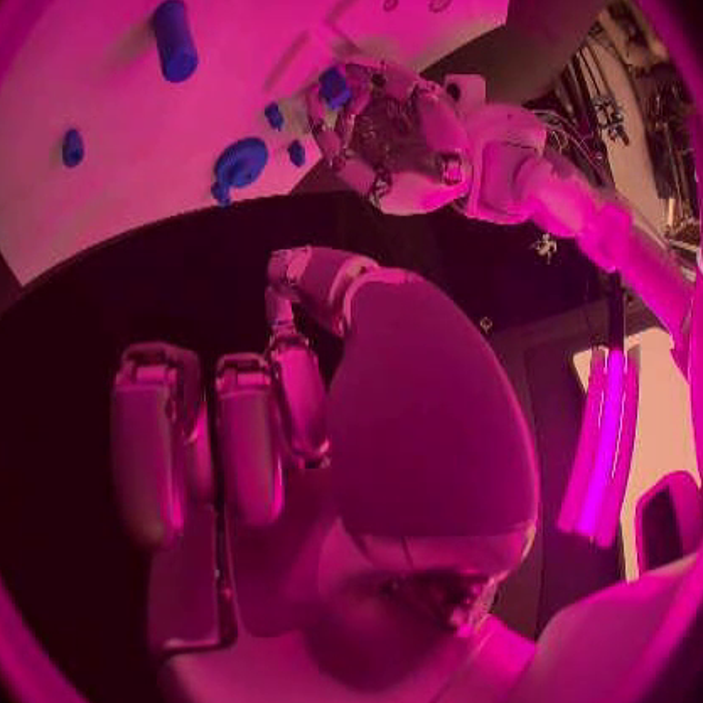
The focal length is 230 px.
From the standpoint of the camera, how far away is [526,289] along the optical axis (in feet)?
7.184

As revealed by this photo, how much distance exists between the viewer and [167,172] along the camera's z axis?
0.137 metres

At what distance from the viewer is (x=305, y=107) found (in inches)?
6.59

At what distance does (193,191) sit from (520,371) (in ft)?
8.850

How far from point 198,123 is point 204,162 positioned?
0.164 feet

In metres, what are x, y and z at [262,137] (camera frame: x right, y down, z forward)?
(-0.092, -0.178, 0.182)

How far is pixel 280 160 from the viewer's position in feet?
0.806

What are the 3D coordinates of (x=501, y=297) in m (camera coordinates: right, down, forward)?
(1.758, -0.478, 2.294)

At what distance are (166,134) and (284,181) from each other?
0.226 metres

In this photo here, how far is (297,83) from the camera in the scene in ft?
0.443

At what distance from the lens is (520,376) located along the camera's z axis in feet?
6.533

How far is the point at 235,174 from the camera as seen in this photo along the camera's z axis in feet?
0.621

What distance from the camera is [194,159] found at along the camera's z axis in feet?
0.485

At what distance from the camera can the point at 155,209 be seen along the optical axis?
0.541ft

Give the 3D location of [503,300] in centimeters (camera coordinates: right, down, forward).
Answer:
(178.3, -44.8, 229.9)
